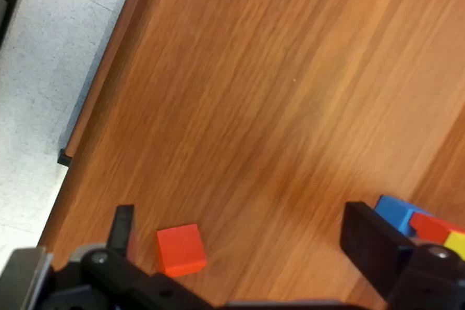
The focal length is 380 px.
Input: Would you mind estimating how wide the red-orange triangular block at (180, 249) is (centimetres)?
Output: About 3.1 cm.
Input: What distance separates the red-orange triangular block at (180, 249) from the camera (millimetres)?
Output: About 255 mm.
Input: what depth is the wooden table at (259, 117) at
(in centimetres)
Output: About 25.0 cm.
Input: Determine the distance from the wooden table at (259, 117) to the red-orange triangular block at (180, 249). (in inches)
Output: About 4.0 in.
